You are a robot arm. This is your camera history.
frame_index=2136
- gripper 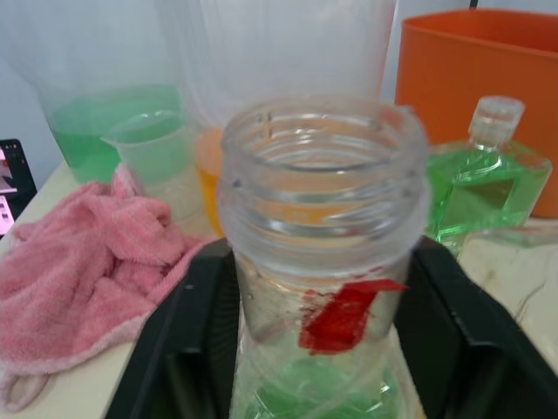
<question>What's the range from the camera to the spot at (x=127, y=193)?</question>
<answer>33.2cm</answer>
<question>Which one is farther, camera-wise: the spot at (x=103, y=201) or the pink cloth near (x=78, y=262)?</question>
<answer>The spot at (x=103, y=201)</answer>
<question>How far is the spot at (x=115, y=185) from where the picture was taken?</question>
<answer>34.6cm</answer>
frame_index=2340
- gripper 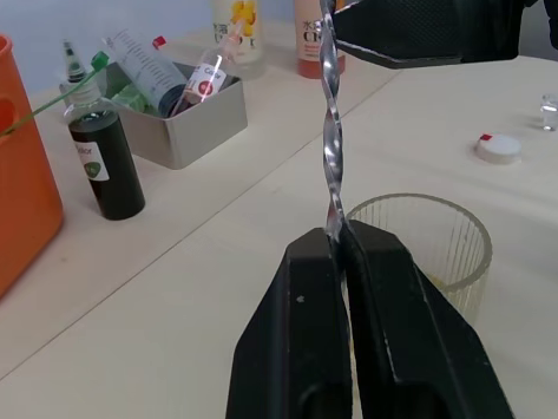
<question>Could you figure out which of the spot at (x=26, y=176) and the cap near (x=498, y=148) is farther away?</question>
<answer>The cap near (x=498, y=148)</answer>
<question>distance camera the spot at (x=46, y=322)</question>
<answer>30.9cm</answer>
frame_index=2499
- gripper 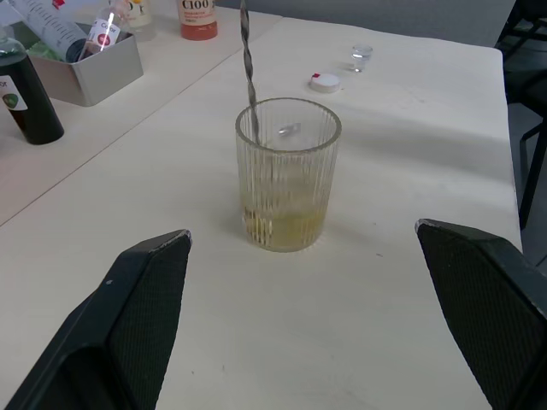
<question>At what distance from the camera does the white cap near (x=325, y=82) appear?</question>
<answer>44.5cm</answer>
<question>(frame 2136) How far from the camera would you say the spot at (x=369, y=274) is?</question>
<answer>6.7cm</answer>
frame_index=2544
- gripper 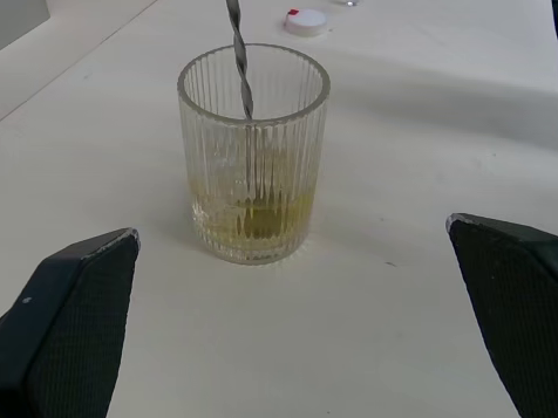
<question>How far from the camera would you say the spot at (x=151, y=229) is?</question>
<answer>26.1cm</answer>
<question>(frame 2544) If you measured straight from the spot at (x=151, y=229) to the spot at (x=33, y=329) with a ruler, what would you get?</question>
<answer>20.5cm</answer>
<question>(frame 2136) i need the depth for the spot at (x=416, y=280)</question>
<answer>7.0cm</answer>
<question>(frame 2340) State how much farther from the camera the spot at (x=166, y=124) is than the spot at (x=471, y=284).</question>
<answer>23.7cm</answer>
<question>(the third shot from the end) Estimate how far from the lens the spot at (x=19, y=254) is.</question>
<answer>33.6cm</answer>
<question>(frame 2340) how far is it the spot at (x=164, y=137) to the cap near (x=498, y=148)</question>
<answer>30.8cm</answer>
